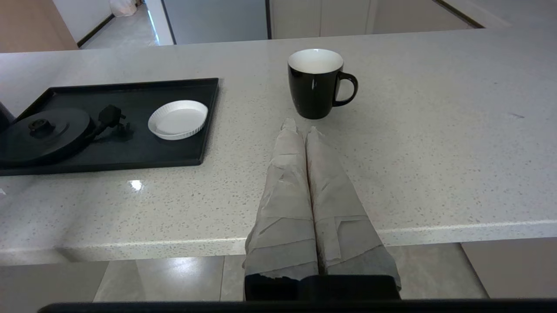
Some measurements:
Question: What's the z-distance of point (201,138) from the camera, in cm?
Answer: Maybe 45.6 centimetres.

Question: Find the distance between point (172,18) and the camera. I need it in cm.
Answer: I'd say 155.7 centimetres.

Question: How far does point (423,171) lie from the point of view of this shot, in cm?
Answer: Its depth is about 40.1 centimetres.

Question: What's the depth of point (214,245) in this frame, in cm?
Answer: Maybe 34.1 centimetres.

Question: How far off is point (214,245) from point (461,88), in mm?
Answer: Around 535 millimetres, point to point.

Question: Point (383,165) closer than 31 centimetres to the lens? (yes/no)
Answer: No.

